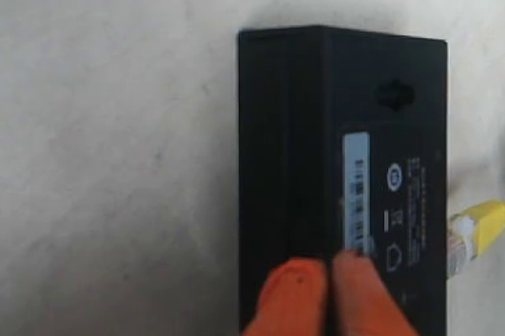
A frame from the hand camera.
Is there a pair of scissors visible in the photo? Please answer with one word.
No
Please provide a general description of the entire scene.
A black rectangular device with a white label and pale printed markings rests on a light, plain surface. Two orange gripper fingertips reach in from the bottom edge, and a clear connector with a yellow part is visible at the right.
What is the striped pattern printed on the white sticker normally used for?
It is a barcode, which is normally scanned to identify or track an item.
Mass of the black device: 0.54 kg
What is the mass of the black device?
The mass of the black device is 0.54 kg.
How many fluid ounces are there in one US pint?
16 US fluid ounces
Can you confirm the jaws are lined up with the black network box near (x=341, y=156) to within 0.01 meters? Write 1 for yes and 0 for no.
0
